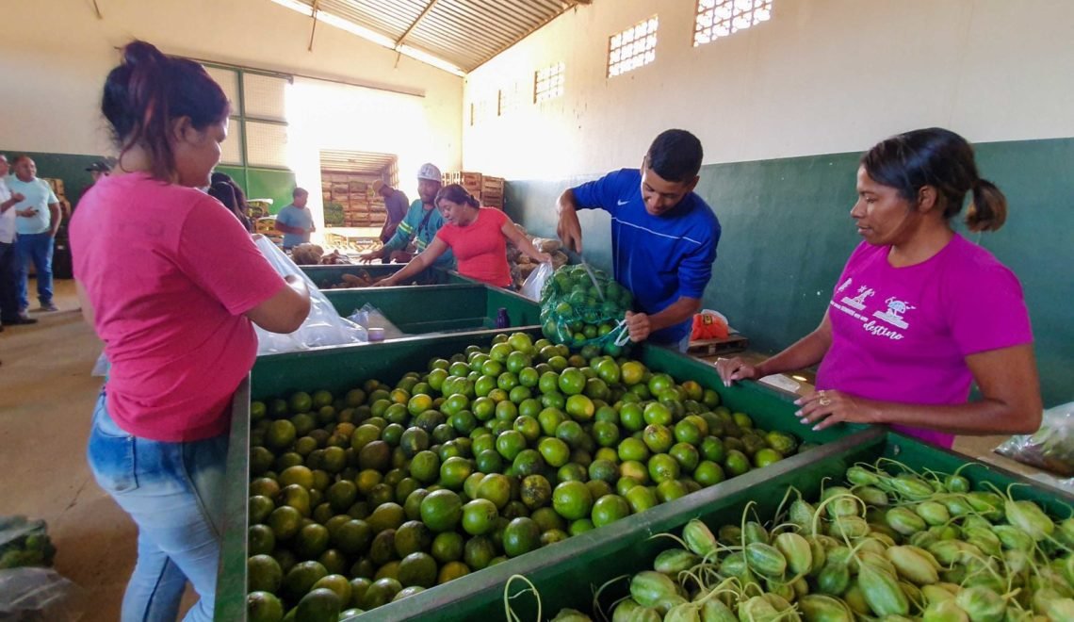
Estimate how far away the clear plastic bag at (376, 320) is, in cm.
313.5
